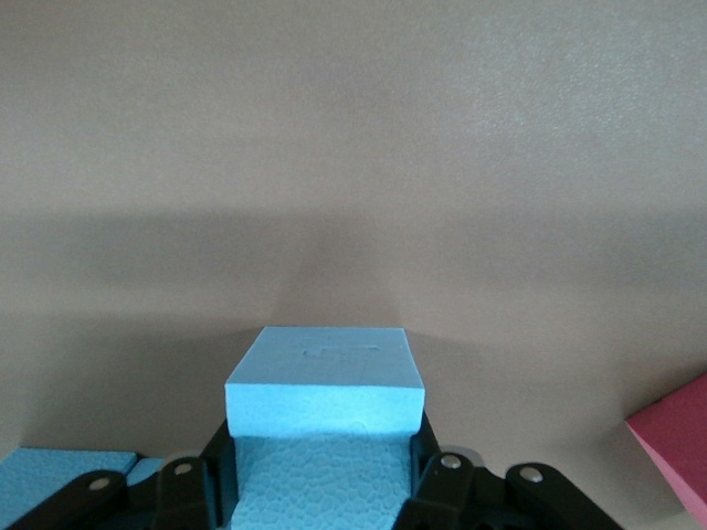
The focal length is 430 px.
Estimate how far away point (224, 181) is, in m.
0.169
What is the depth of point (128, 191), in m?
0.171
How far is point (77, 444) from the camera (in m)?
0.200
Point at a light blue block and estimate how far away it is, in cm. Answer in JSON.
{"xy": [303, 381], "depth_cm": 12.6}
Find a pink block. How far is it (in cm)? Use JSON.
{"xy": [668, 427], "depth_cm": 17.2}
